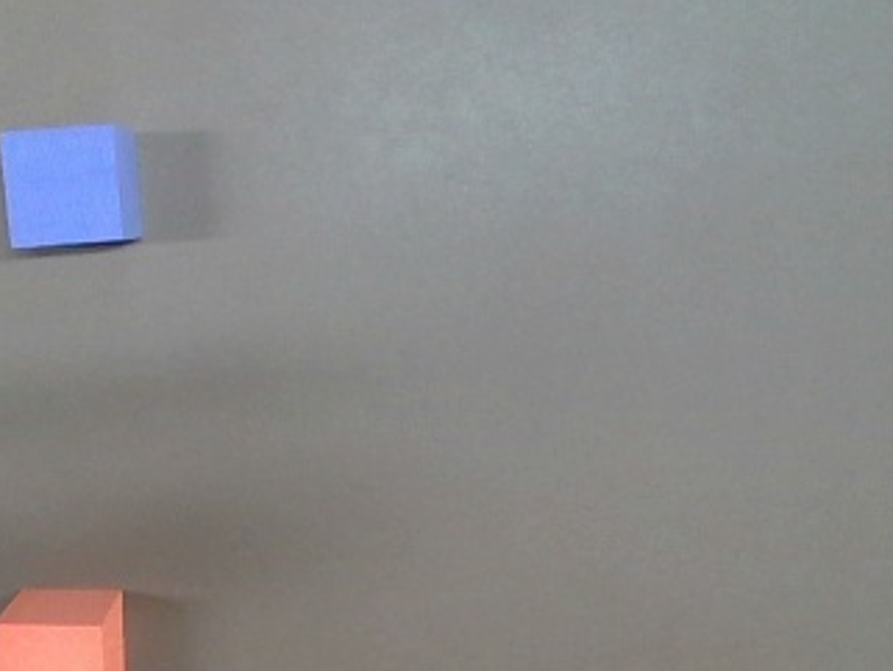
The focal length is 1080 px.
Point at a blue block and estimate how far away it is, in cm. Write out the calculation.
Pixel: (68, 176)
Edge pixels: (67, 126), (75, 242)
Size in the image = sqrt((75 - 67)^2 + (242 - 126)^2) = 116 px
Actual size: about 5.9 cm
Distance from the camera = focal length * actual size / size in the image = 1080 * 5.9 / 116 = 54.9 cm
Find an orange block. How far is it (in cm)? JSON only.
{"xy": [54, 636], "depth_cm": 59.4}
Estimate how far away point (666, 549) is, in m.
0.632
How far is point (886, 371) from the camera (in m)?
0.609
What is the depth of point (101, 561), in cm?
64.9
